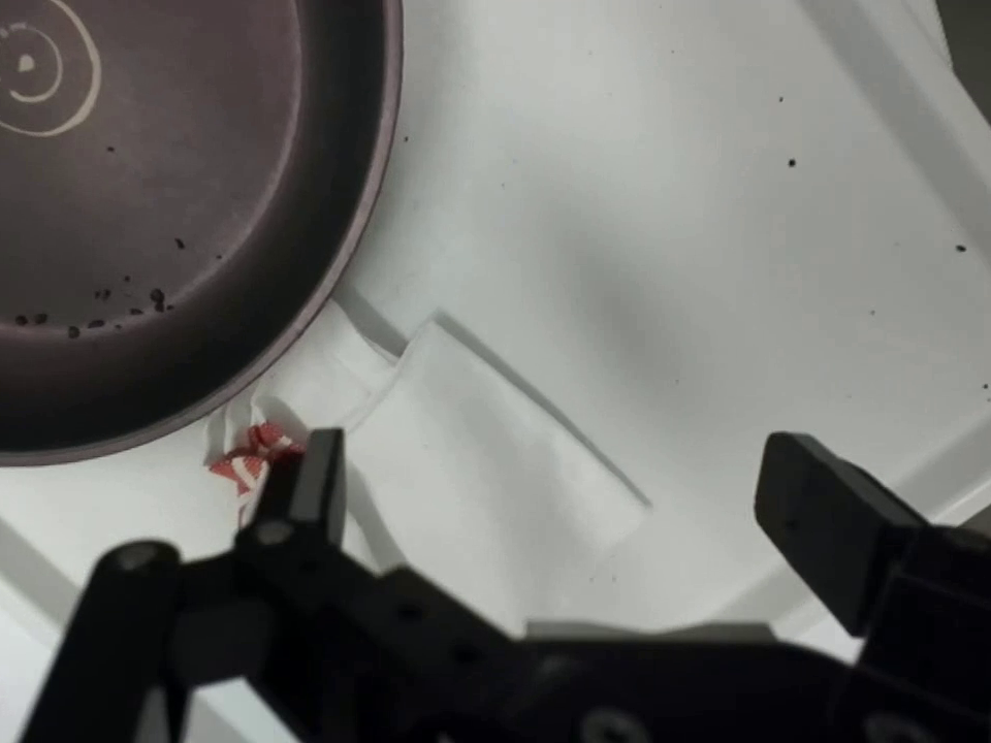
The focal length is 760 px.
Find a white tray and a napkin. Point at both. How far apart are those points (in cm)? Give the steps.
White tray: at (726, 206), depth ≈ 32.3 cm
Napkin: at (488, 454), depth ≈ 35.2 cm
Offset across the image ≈ 14.7 cm
Depth offset = 35.2 - 32.3 = 2.9 cm
Straight-line distance = sqrt(offset across the image^2 + depth offset^2) = sqrt(14.7^2 + 2.9^2) = 15.0 cm
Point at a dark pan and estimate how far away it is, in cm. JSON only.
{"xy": [55, 206], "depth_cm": 32.6}
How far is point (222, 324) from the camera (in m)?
0.325
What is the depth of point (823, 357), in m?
0.340
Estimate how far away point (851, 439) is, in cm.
35.0
